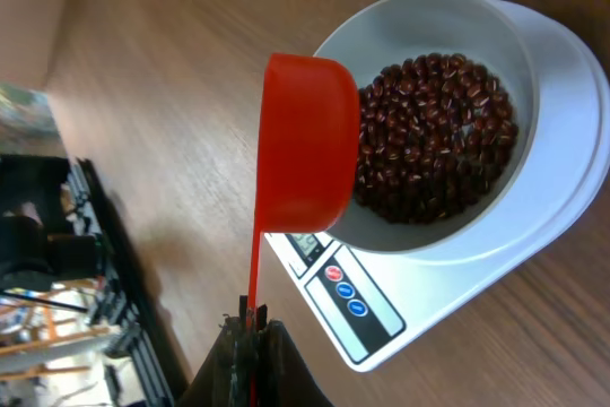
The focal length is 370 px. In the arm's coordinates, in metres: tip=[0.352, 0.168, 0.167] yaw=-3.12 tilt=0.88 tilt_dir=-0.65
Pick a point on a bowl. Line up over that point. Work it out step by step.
Bowl: at (398, 29)
Where the gripper would land: (449, 281)
Offset right in the picture ≈ -0.006 m
Offset up in the picture ≈ 0.129 m
Picture right, in the arm's axes = (cos(yaw), sin(yaw)) = (cos(-3.12), sin(-3.12)) = (-1.000, -0.022)
Picture up, in the arm's axes = (-sin(yaw), cos(yaw)) = (0.022, -1.000)
Move = offset right * picture right + offset up * picture up = -0.006 * (-1.000, -0.022) + 0.129 * (0.022, -1.000) = (0.009, -0.129) m
New position = tip + move = (0.352, 0.168) + (0.009, -0.129) = (0.361, 0.039) m
Length of the move = sqrt(0.009^2 + (-0.129)^2) = 0.129 m
Lined up before the move (within 0.02 m)? 0.129 >= 0.02, so no
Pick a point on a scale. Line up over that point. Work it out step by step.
Scale: at (378, 295)
Where the gripper would land: (449, 281)
Offset right in the picture ≈ -0.044 m
Offset up in the picture ≈ -0.014 m
Picture right, in the arm's axes = (cos(yaw), sin(yaw)) = (cos(-3.12), sin(-3.12)) = (-1.000, -0.022)
Picture up, in the arm's axes = (-sin(yaw), cos(yaw)) = (0.022, -1.000)
Move = offset right * picture right + offset up * picture up = -0.044 * (-1.000, -0.022) + (-0.014) * (0.022, -1.000) = (0.044, 0.015) m
New position = tip + move = (0.352, 0.168) + (0.044, 0.015) = (0.396, 0.183) m
Length of the move = sqrt(0.044^2 + 0.015^2) = 0.046 m
Lined up before the move (within 0.02 m)? 0.046 >= 0.02, so no
